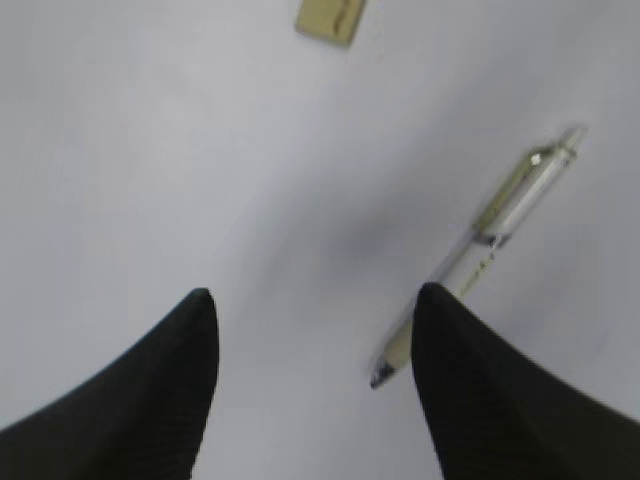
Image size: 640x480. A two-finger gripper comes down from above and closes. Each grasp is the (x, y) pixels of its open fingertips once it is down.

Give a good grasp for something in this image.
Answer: [[358, 344], [430, 354]]

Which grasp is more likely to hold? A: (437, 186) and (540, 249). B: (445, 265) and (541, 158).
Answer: A

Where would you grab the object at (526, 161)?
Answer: [[460, 192], [525, 234]]

